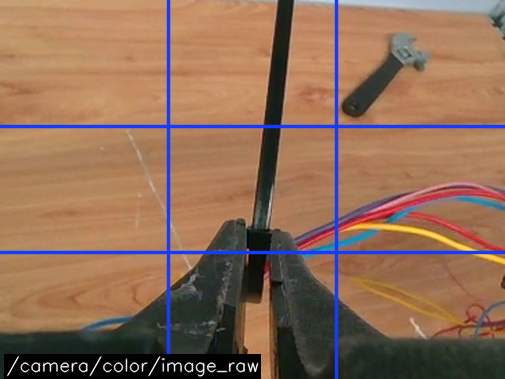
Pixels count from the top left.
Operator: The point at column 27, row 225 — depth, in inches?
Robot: Approximately 15.2 in
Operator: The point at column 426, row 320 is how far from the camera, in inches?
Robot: Approximately 17.6 in
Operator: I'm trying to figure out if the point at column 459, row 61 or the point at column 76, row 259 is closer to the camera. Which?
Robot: The point at column 76, row 259
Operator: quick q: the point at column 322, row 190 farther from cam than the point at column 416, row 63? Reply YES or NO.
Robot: NO
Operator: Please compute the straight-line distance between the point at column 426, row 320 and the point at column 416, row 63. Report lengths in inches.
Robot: Approximately 13.1 in
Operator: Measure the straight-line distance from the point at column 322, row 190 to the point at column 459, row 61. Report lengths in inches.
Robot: Approximately 13.1 in
